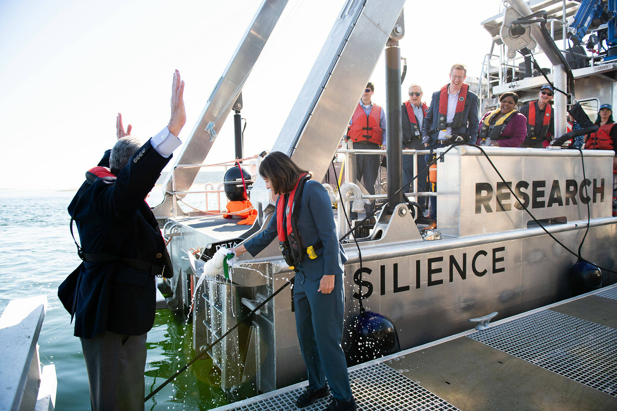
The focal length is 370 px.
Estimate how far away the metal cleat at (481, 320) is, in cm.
353.3
